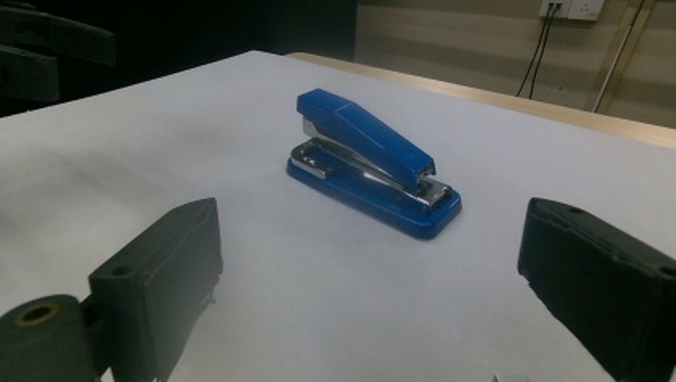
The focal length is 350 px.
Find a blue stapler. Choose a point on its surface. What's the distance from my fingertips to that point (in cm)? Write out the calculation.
Where the fingertips would meet: pixel (364, 210), depth ≈ 11.2 cm
Blue stapler: pixel (357, 163), depth ≈ 24.5 cm
Forward = object depth - fingertip depth = 24.5 - 11.2 = 13.3 cm
Right of the fingertips ≈ 0.6 cm
Down from the fingertips ≈ -2.6 cm
Distance = sqrt(forward^2 + right^2 + down^2) = sqrt(13.3^2 + 0.6^2 + (-2.6)^2) = 13.6 cm
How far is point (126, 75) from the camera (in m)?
0.77
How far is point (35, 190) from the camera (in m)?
0.28
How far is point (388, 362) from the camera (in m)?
0.15
